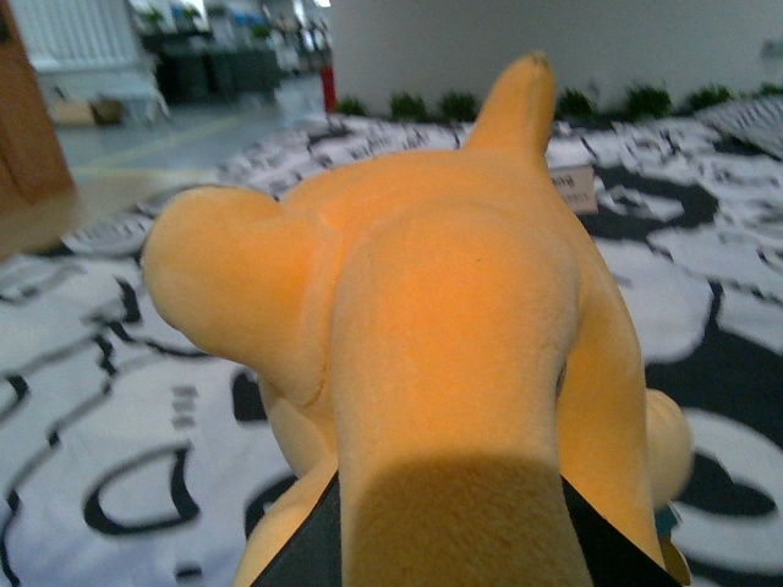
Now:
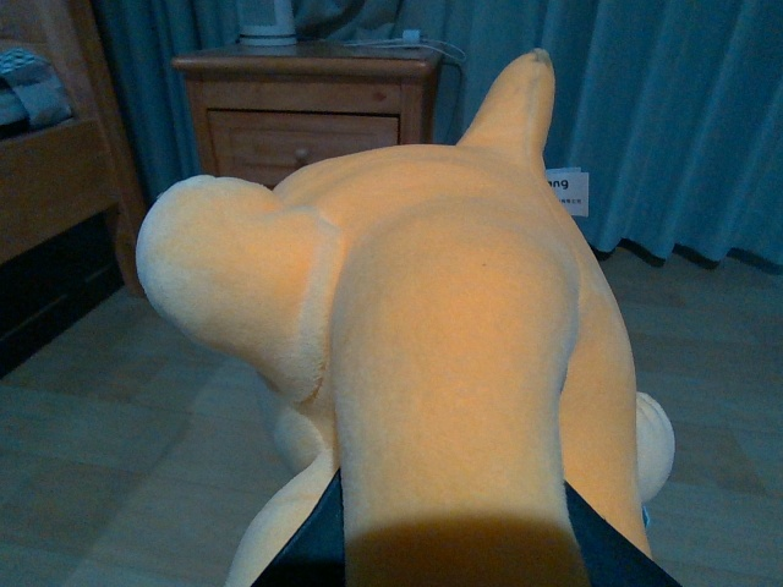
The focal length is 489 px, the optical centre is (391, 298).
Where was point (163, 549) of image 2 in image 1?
out of view
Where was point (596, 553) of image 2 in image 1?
on the gripper
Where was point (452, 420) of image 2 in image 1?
moved
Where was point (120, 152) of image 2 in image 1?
hidden
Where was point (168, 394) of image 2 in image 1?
hidden
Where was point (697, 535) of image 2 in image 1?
out of view
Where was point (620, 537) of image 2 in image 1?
on the gripper
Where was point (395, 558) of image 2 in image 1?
on the gripper
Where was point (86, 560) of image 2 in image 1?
out of view
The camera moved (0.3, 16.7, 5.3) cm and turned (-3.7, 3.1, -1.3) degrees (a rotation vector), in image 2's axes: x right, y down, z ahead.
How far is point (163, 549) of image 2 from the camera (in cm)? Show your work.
In image 1: out of view, so can't triangulate
Depth by eye: about 65.0 cm
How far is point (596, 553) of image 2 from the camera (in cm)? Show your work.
In image 1: it moves with the camera, so can't triangulate
Depth by eye: about 5.9 cm
